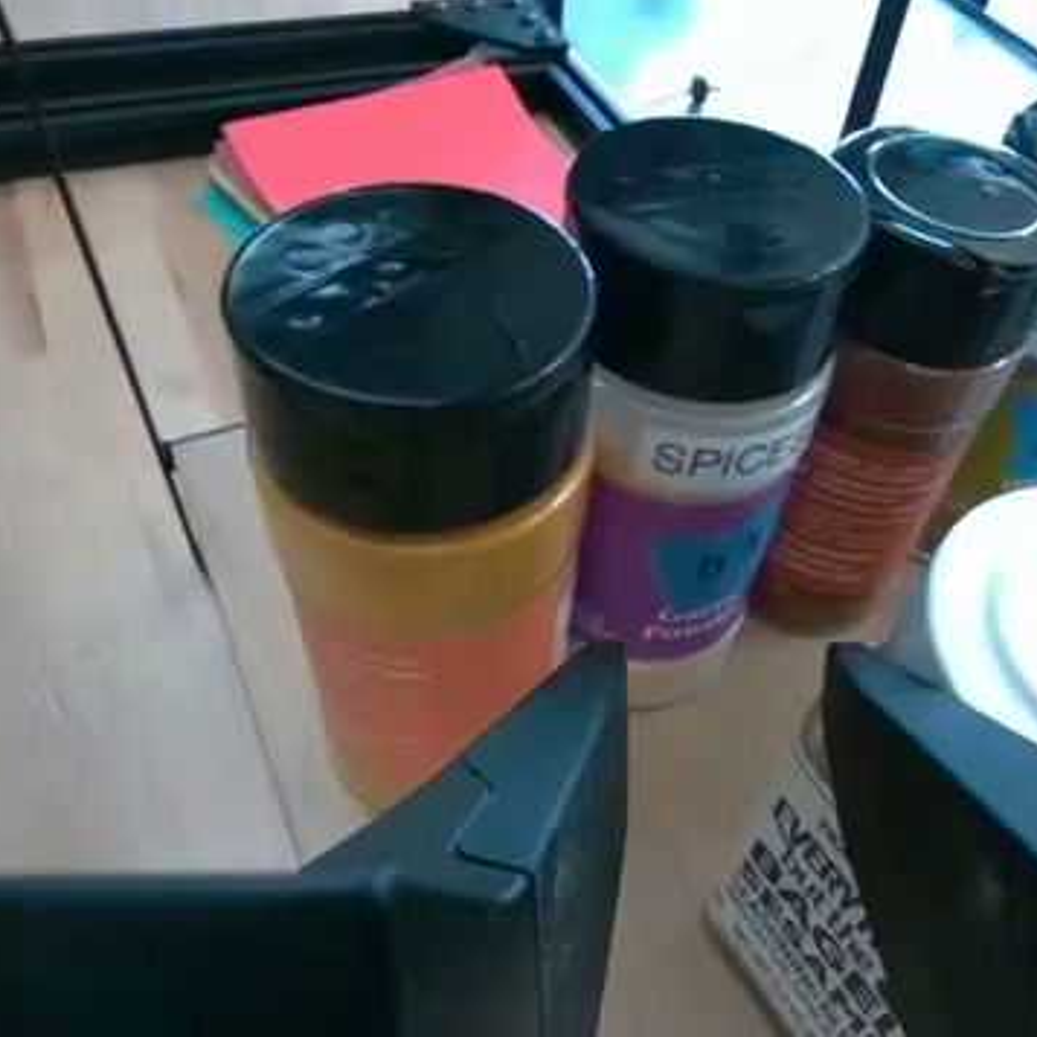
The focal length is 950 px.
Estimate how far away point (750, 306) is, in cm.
12.4
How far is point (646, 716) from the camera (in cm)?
20.3
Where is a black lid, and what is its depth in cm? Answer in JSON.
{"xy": [411, 291], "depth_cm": 11.2}
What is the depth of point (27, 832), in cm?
21.3
